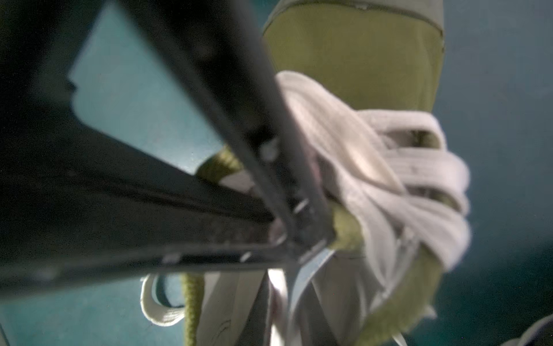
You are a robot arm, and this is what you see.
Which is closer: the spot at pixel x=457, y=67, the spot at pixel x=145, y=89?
The spot at pixel x=457, y=67

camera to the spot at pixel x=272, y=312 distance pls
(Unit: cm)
7.5 centimeters

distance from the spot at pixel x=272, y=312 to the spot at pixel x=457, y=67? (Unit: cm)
18.7 centimeters

